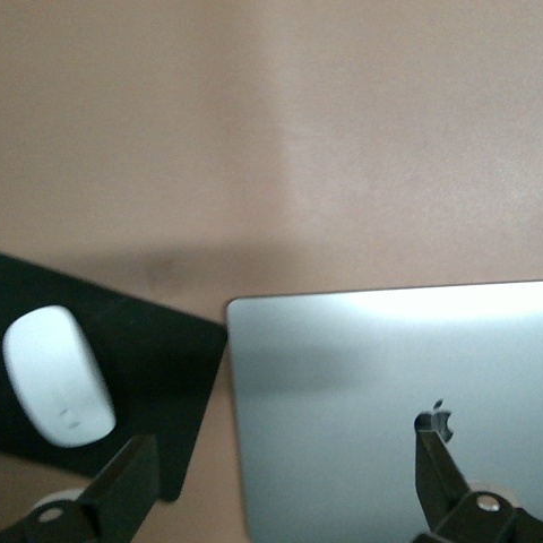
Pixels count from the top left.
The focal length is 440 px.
Query: real length of the white mouse at (59, 376), in inches?
Result: roughly 4.4 inches
